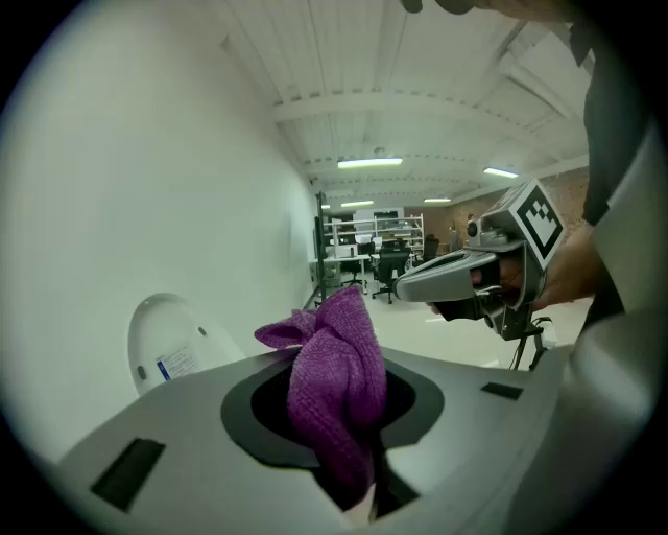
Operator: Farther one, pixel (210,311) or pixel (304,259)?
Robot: Pixel (304,259)
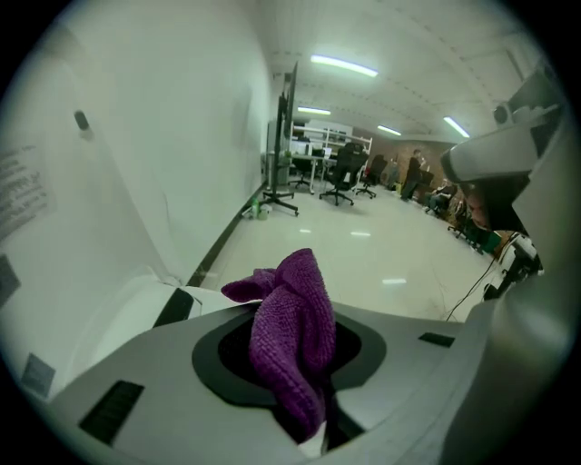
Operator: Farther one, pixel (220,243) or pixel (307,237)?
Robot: Pixel (307,237)
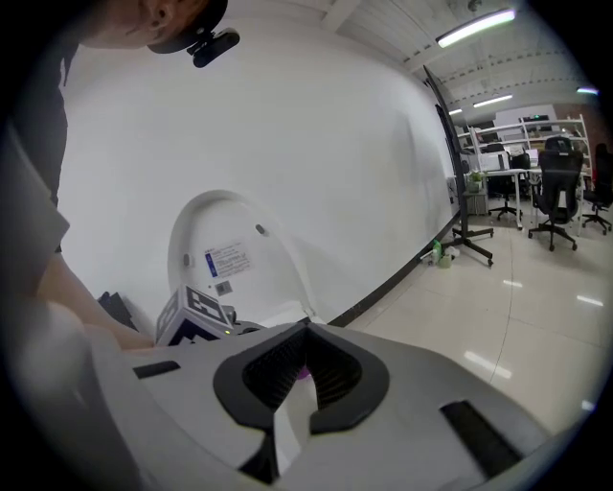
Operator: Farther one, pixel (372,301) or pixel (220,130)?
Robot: Pixel (372,301)
